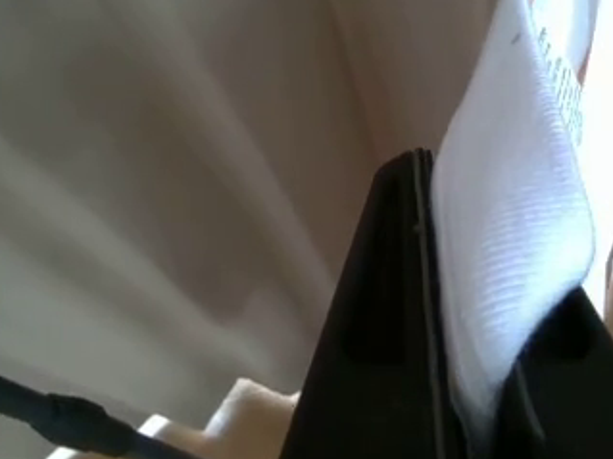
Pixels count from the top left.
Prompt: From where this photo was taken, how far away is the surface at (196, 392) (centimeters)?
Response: 124.0 cm

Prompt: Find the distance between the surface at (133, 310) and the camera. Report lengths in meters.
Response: 0.909 m

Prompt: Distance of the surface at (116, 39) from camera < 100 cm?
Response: yes

